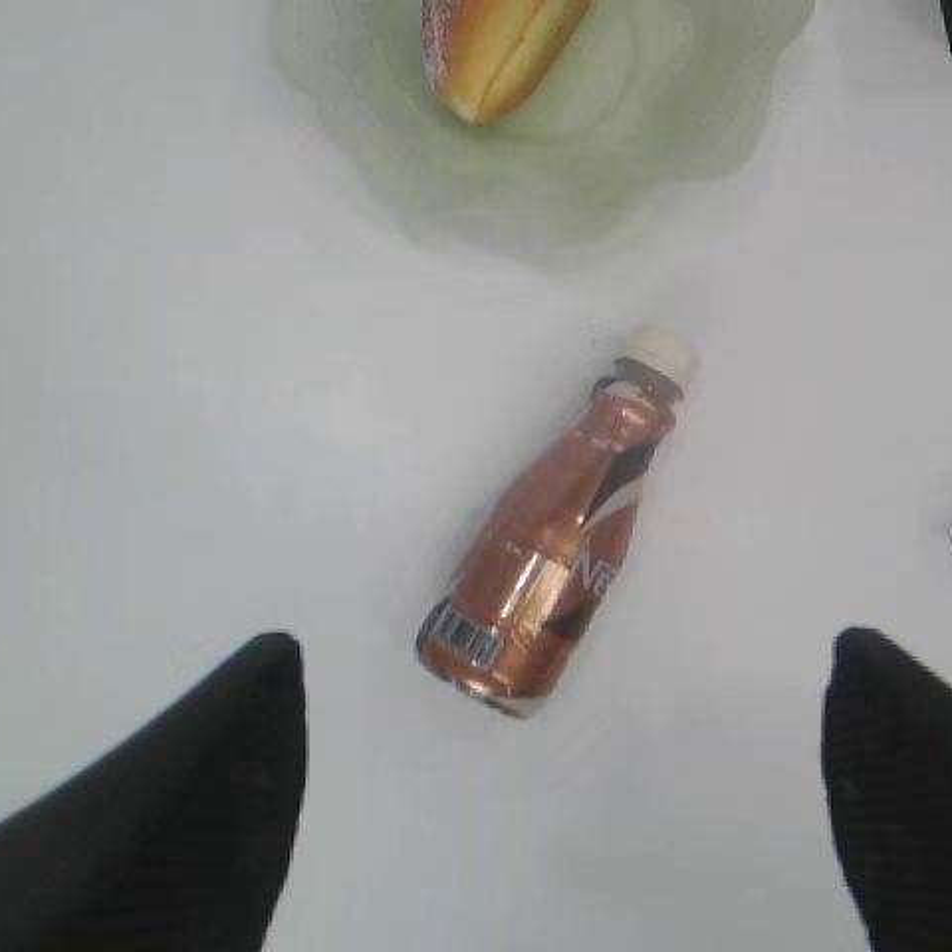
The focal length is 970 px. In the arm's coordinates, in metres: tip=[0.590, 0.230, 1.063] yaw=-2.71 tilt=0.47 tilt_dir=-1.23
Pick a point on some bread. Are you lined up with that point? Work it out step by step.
Bread: pixel (492, 50)
Going straight down, the gripper lands at: (529, 597)
Offset right in the image ≈ -0.016 m
Offset up in the image ≈ 0.214 m
Image right, in the arm's axes = (cos(yaw), sin(yaw)) = (cos(-2.71), sin(-2.71)) = (-0.908, -0.418)
Image up, in the arm's axes = (-sin(yaw), cos(yaw)) = (0.418, -0.908)
Move = offset right * image right + offset up * image up = -0.016 * (-0.908, -0.418) + 0.214 * (0.418, -0.908) = (0.104, -0.188) m
Target = tip + move = (0.590, 0.230) + (0.104, -0.188) = (0.694, 0.042) m
Distance to move = sqrt(0.104^2 + (-0.188)^2) = 0.215 m
Lined up (within 0.02 m)? 0.215 >= 0.02, so no
